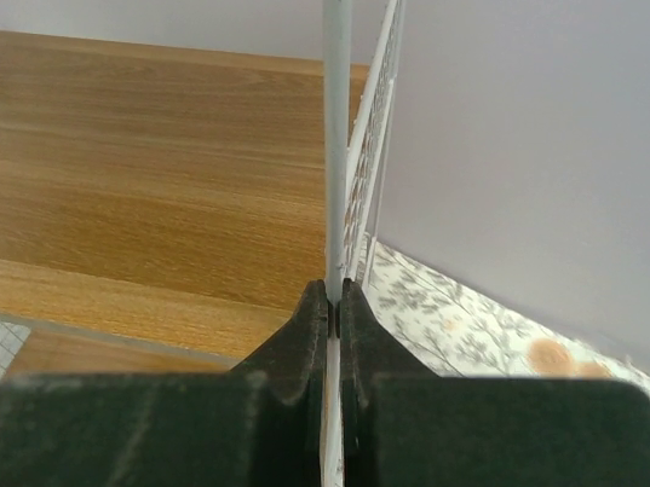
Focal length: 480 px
Operator: Tell me the depth offset from point x=137, y=122 to point x=533, y=284.
Robot: 183 mm
Operator: Need to know if point x=427, y=359 is further from the camera than point x=105, y=317.
Robot: yes
Operator: Which is nearest the camera out of point x=522, y=336 and point x=28, y=17?
Robot: point x=522, y=336
Operator: Depth estimate for point x=426, y=68, please.
Robot: 355 mm
Operator: how far point x=28, y=17 from point x=137, y=122
Robot: 565 mm
Operator: how far is it point x=533, y=284 to point x=105, y=317
Robot: 376 mm
Operator: What's the straight distance from point x=522, y=336 over to point x=427, y=359?
Robot: 95 mm
